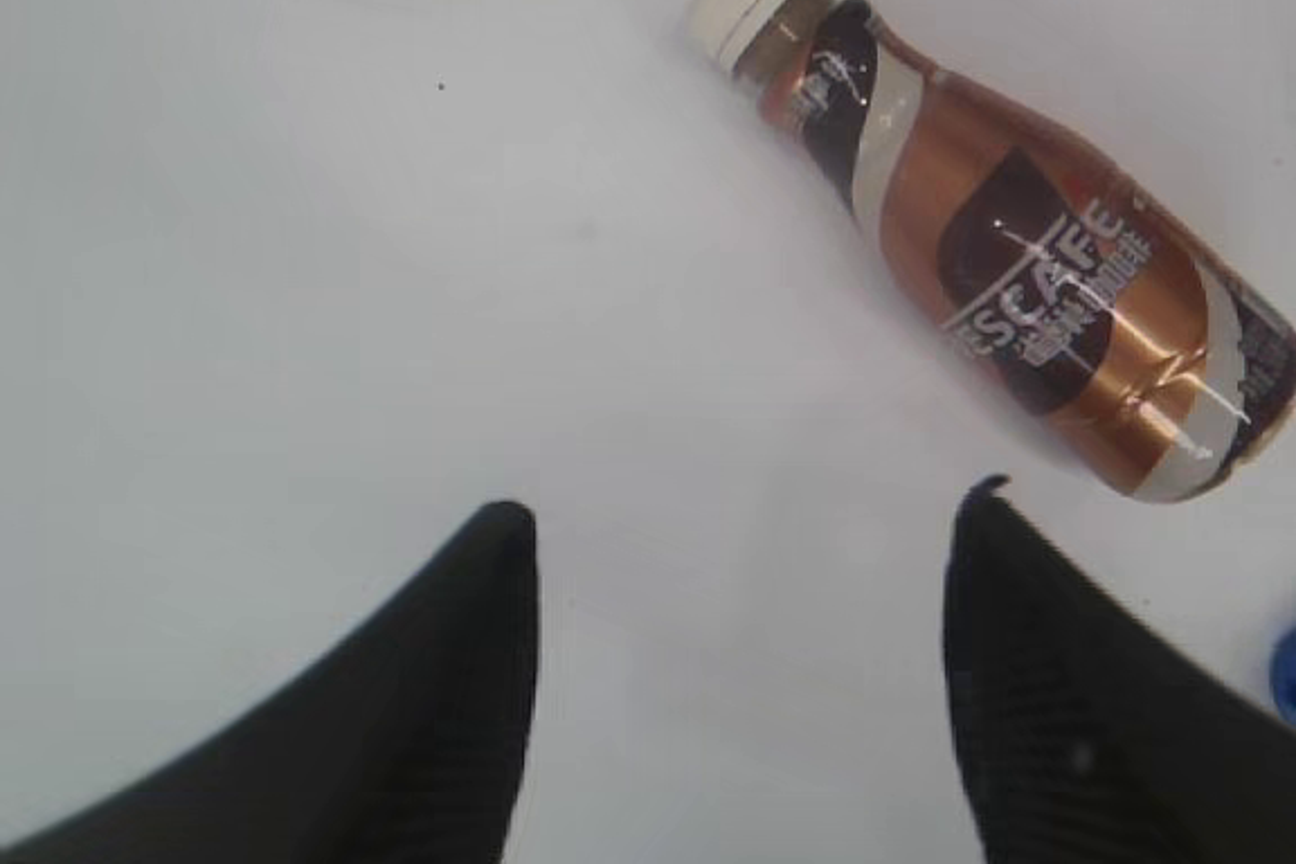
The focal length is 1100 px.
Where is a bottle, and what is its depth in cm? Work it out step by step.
Position in the image: (1042, 262)
Opposite edges: (910, 296), (1061, 127)
Apparent span = √((1061 - 910)² + (296 - 127)²) = 227 px
Physical span ≈ 5.2 cm
Distance = focal length · physical span / apparent span = 1100 · 5.2 / 227 = 25.2 cm
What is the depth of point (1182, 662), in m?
0.085
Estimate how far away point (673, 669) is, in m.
0.293
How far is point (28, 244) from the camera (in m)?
0.288
